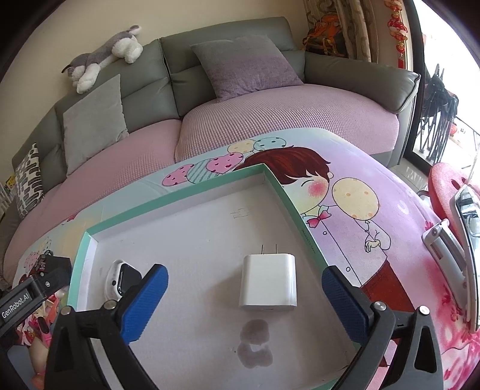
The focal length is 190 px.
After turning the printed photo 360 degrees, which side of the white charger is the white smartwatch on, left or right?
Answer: left
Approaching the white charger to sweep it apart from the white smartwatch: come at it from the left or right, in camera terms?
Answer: left
